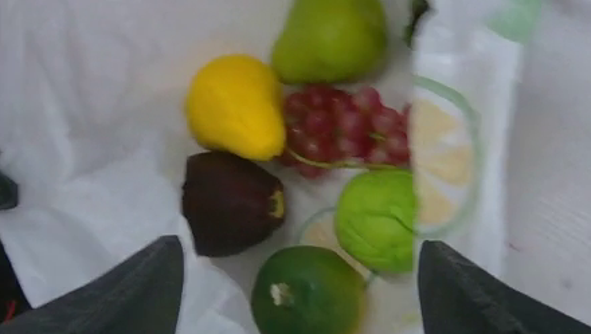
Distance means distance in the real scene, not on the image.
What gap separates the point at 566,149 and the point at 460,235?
0.186m

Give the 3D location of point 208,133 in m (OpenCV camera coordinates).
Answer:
(-0.059, -0.023, 0.403)

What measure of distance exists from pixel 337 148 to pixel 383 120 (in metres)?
0.040

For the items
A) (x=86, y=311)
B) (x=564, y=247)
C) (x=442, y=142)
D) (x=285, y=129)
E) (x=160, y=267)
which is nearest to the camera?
(x=86, y=311)

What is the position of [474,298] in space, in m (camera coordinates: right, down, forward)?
(0.031, 0.023, 0.100)

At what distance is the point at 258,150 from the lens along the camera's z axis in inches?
15.16

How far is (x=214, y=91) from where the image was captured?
399 millimetres

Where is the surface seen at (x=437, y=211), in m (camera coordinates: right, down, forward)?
(0.055, 0.017, 0.223)

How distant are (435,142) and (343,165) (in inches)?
7.30

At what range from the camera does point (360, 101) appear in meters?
0.384

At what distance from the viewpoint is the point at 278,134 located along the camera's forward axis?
1.291ft

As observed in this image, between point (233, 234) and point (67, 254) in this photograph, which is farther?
point (233, 234)

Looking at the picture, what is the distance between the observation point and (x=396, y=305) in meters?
0.390

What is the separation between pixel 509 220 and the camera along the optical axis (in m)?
0.372

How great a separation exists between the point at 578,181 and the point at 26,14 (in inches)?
13.07

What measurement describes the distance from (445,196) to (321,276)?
16.4 cm

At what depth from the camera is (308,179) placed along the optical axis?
43.0 cm

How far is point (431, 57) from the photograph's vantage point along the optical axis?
0.213 meters

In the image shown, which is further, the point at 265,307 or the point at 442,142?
the point at 265,307

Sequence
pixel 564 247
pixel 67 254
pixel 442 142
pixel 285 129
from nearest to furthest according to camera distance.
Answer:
pixel 442 142, pixel 67 254, pixel 564 247, pixel 285 129

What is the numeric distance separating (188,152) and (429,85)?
247mm

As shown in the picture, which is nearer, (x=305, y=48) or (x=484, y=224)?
(x=484, y=224)

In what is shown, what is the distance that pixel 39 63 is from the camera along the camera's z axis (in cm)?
30.5
